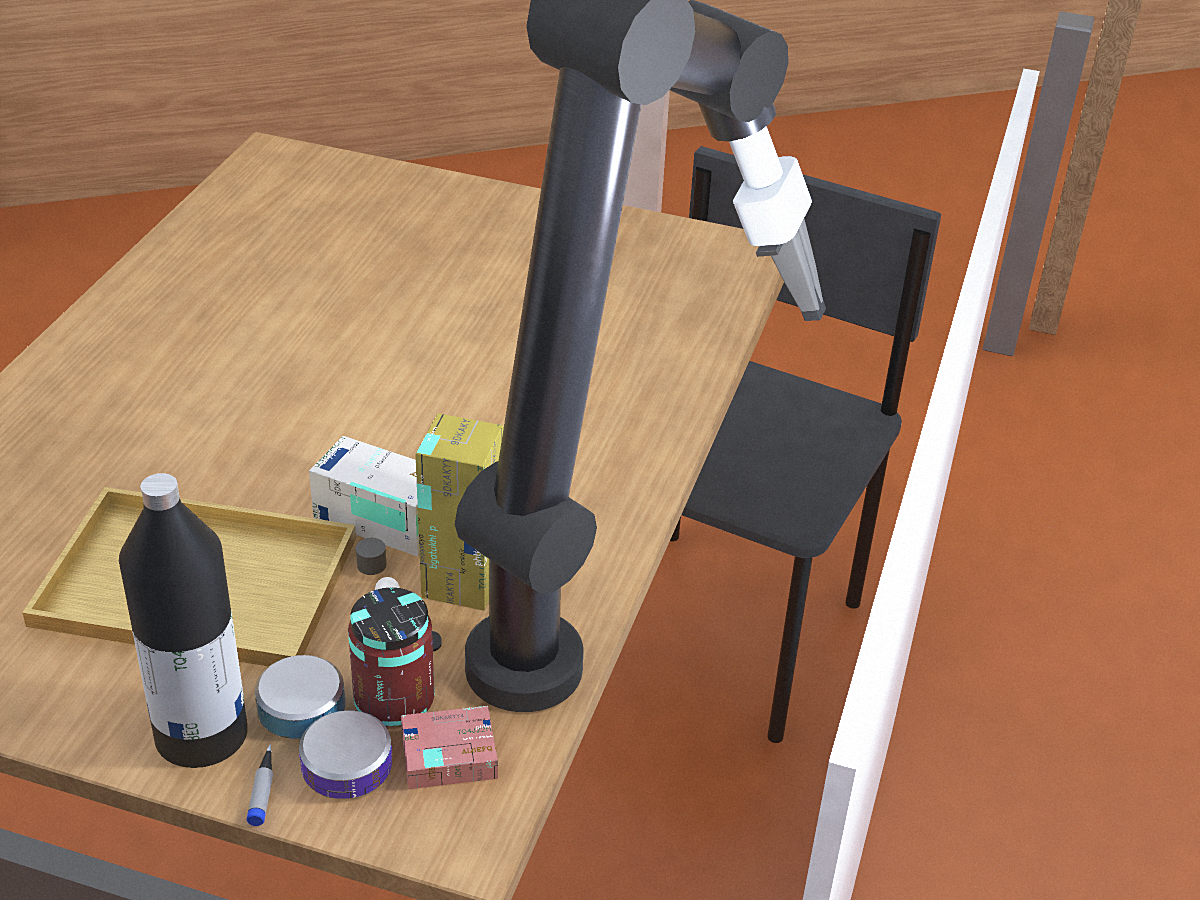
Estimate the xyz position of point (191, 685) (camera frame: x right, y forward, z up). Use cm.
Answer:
(-36.7, 147.1, -21.2)

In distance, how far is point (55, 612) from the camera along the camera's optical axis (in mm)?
1687

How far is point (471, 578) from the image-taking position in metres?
1.692

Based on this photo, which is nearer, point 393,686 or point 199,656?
point 199,656

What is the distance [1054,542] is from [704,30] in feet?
6.836

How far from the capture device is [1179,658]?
302.2 cm

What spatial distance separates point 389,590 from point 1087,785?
164.9 centimetres

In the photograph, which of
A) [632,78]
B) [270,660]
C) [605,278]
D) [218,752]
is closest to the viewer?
[632,78]

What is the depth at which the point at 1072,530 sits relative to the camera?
3.292 metres

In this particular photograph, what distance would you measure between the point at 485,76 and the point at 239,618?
2.838 meters

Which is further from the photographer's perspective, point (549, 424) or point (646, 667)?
point (646, 667)

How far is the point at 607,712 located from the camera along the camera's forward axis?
2865 mm

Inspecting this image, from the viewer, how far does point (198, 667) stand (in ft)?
4.793

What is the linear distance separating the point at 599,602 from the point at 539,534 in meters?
0.283

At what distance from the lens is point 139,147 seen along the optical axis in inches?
161.87

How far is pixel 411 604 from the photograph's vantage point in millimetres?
1550

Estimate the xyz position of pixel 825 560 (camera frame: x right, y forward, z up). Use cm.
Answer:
(44.0, 319.4, -21.6)
